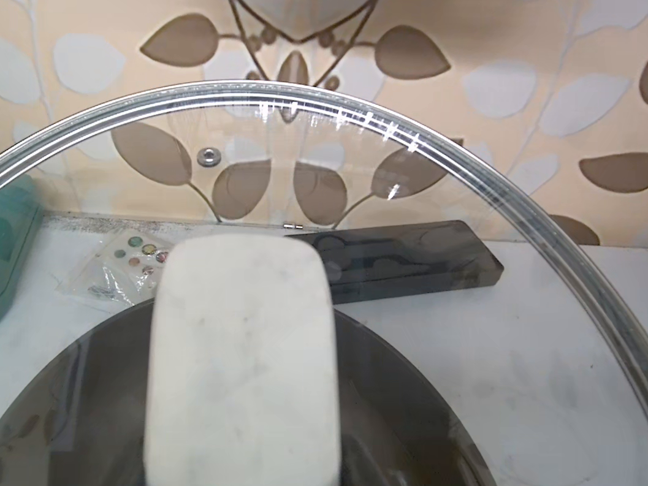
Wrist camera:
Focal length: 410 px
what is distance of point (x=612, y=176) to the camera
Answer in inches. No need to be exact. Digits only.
23
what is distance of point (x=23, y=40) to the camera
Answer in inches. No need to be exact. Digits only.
15
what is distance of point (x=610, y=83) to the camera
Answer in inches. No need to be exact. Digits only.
20
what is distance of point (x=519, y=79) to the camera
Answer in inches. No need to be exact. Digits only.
20
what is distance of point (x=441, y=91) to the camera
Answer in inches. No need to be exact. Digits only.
19
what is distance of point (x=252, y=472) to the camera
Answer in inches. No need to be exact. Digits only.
3
